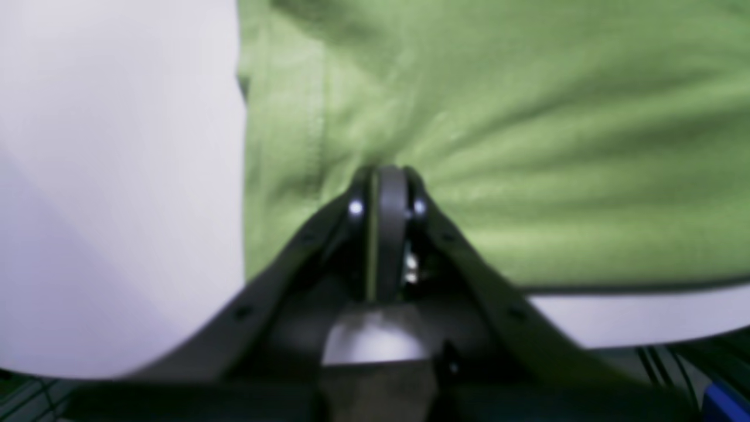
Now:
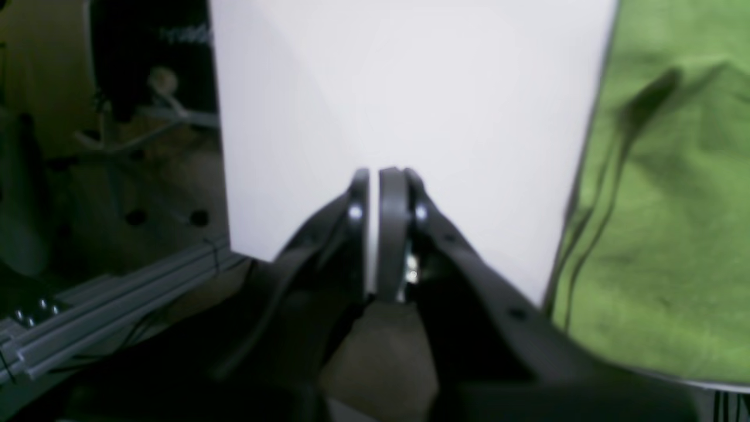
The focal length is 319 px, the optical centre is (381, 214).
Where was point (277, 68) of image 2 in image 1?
out of view
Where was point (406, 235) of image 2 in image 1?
on the gripper
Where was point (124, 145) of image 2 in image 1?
out of view
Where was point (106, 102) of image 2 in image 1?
out of view
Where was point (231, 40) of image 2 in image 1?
out of view
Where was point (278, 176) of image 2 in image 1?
out of view
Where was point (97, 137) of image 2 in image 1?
out of view
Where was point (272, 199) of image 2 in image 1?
out of view
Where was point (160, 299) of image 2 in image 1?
out of view
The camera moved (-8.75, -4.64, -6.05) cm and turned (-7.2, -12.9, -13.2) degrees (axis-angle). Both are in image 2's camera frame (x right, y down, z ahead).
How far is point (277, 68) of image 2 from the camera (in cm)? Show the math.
In image 1: out of view, so can't triangulate
Estimated depth ≈ 20.7 cm
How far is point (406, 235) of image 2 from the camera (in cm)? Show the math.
In image 1: it moves with the camera, so can't triangulate
Estimated depth ≈ 9.8 cm
